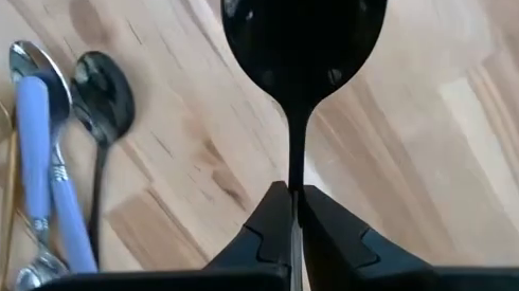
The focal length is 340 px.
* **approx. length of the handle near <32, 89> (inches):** 3.4
